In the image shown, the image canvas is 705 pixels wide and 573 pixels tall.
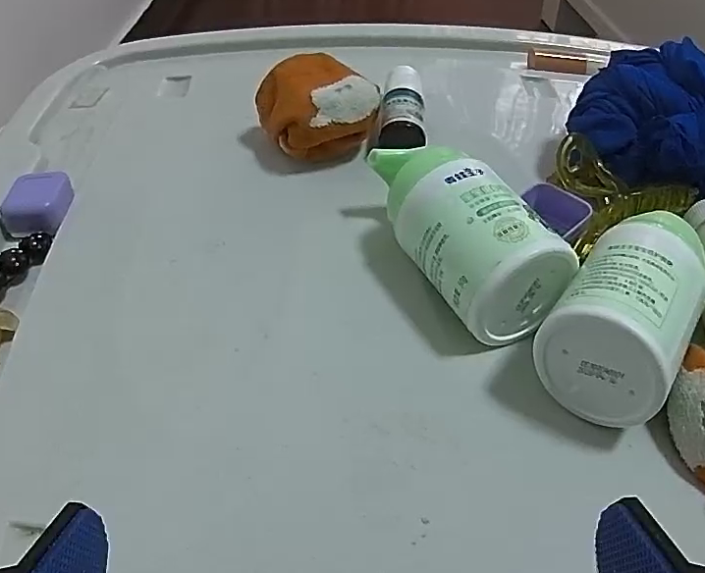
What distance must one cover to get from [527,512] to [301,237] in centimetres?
14.6

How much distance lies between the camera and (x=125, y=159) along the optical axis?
30.1 centimetres

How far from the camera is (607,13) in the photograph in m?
1.06

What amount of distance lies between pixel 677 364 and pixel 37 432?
214 mm

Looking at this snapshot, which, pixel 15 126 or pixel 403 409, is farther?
pixel 15 126

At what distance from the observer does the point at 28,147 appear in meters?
0.31

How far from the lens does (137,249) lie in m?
0.25

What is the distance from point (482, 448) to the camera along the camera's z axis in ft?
0.61

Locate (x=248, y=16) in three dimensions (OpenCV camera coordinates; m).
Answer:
(-0.268, -0.711, 1.455)

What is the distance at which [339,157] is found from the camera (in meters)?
0.30

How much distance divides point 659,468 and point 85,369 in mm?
206

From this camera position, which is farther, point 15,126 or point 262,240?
point 15,126

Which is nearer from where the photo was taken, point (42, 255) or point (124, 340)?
point (124, 340)

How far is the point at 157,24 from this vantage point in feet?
4.31

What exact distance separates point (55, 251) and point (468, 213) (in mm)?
179

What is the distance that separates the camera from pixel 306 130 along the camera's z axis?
0.28 meters

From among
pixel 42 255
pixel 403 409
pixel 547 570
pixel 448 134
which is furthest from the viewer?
pixel 448 134

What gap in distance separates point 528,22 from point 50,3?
45.98 inches

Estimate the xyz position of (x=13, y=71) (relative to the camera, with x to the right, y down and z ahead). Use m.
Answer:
(-0.472, -0.313, 0.715)

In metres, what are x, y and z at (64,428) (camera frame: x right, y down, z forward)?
(-0.099, 0.047, 0.187)

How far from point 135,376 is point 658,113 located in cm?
25.2

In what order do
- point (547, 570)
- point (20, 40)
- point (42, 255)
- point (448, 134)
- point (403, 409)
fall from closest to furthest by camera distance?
point (547, 570), point (403, 409), point (42, 255), point (448, 134), point (20, 40)

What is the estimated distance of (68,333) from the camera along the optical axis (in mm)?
217
